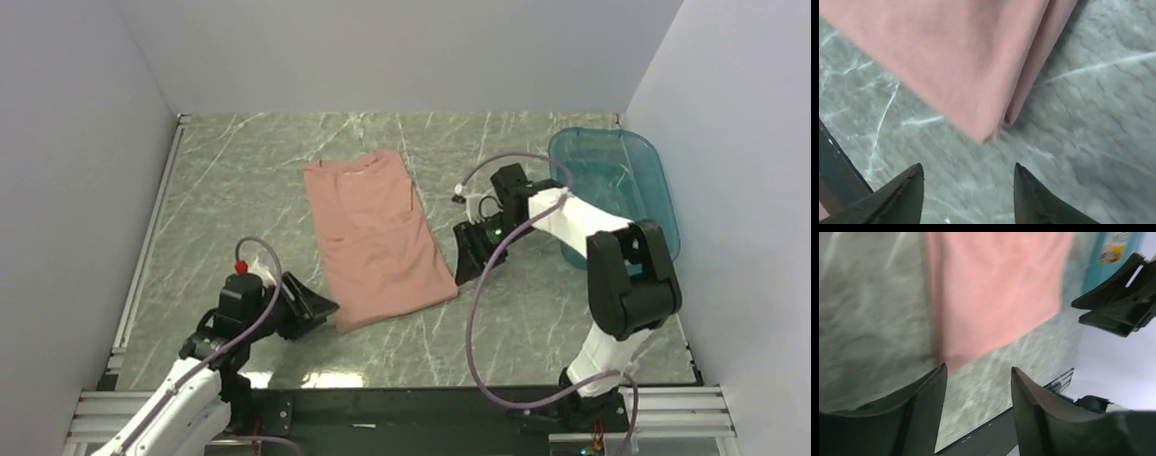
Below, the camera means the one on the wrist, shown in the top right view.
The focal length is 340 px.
The horizontal offset in the image from the tool tip to the t-shirt seen at x=929, y=3 is 2 centimeters to the left.
The z-distance from the camera to the t-shirt seen at x=929, y=3 is 16 centimeters.
